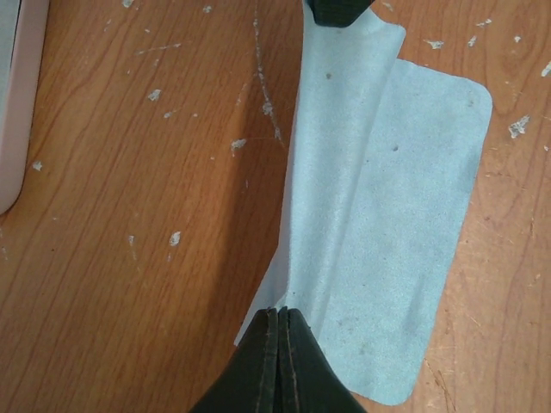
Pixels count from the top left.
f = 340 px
The picture puts the cloth located at column 380, row 223 at a depth of 13.7 cm.
Taking depth into account, point column 111, row 74 and the cloth located at column 380, row 223 are 13.9 cm apart.
Seen from the camera, point column 376, row 148 lies at a depth of 14.5 cm.
Point column 409, row 51 lies at a distance from point column 376, row 148 of about 5.3 cm.
From point column 182, row 103 to point column 133, row 356 it is 10.8 cm.
Measured point to point, point column 46, row 244 and point column 535, row 43 are 23.6 cm apart.
As far as I can tell, point column 133, row 356 is 12.7 cm from the camera.
